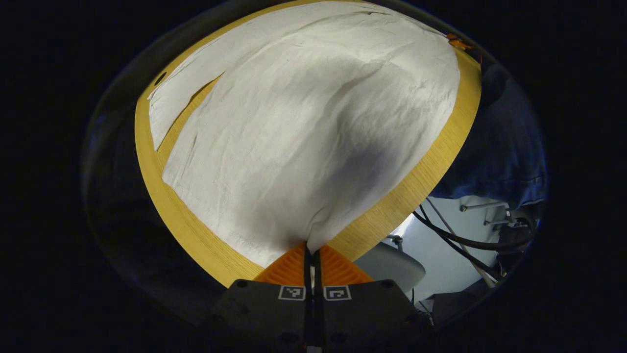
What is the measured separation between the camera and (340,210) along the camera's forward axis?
0.124 metres

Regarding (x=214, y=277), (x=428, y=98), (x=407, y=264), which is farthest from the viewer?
(x=407, y=264)

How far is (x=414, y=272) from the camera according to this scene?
33.0 cm

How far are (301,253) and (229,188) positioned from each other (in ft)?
0.303

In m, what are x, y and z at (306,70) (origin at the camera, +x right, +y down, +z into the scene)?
(-0.006, -0.124, 0.121)

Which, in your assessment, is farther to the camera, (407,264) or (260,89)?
(407,264)

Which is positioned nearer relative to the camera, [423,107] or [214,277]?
[423,107]

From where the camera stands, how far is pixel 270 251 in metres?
0.134

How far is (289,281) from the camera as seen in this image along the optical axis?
75mm

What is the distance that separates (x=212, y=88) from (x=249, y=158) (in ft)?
0.426

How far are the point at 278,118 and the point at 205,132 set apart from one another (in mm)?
86

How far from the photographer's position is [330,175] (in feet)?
0.410

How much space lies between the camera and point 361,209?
122mm

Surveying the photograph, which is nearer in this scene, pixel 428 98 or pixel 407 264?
pixel 428 98

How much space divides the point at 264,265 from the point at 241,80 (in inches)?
8.96

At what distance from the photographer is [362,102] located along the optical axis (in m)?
0.117

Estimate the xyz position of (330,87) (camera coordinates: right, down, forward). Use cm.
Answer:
(1.7, -9.5, 12.0)

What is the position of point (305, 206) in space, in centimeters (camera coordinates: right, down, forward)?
(-0.6, 2.5, 12.8)

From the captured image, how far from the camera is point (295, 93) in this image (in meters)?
0.123

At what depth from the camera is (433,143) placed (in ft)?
0.367

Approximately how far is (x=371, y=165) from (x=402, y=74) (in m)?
0.128

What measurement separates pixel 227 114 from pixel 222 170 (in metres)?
0.066

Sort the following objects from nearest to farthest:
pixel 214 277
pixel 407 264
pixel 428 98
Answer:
1. pixel 428 98
2. pixel 214 277
3. pixel 407 264
